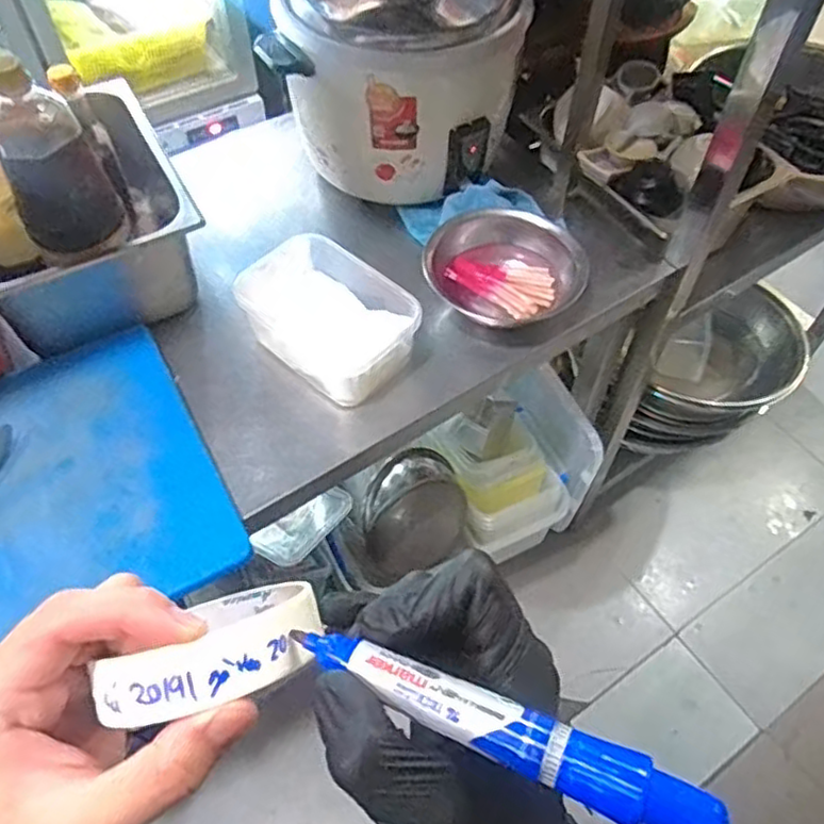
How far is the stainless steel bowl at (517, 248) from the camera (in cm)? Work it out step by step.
Edge pixels: (421, 269), (589, 269)
Actual size ≈ 20.7 cm
Size in the image = 589 - 421 = 168 px
Focal length ≈ 710 px
Distance = focal length × actual size / size in the image = 710 × 20.7 / 168 = 87.5 cm
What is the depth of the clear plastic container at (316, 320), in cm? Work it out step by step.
Edge pixels: (258, 260), (400, 371)
Actual size ≈ 21.6 cm
Size in the image = √((400 - 258)² + (371 - 260)²) = 180 px
Distance = focal length × actual size / size in the image = 710 × 21.6 / 180 = 85.2 cm
